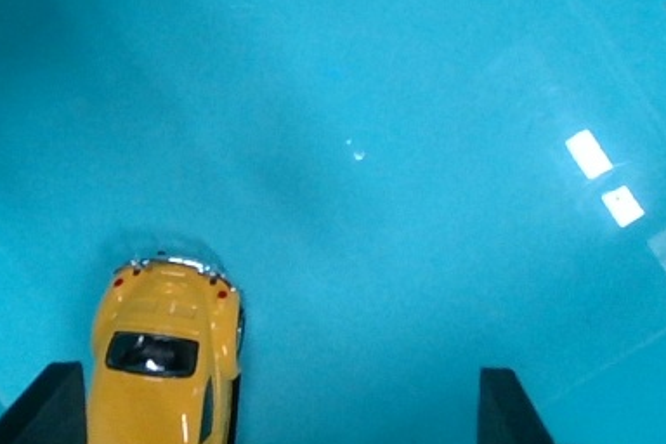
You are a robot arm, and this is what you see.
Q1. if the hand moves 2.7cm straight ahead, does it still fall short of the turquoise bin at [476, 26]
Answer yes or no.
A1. yes

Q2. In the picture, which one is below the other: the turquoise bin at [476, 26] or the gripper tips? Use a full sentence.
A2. The gripper tips appear below the turquoise bin at [476, 26] in the picture.

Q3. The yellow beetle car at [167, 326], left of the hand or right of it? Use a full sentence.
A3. Compared with the jaws, the yellow beetle car at [167, 326] is off to the left.

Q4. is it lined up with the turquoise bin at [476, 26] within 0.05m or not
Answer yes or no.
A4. no

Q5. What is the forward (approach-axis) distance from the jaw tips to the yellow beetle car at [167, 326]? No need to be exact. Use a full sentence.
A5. The gripper's remaining advance to be level with the yellow beetle car at [167, 326] is 4cm.

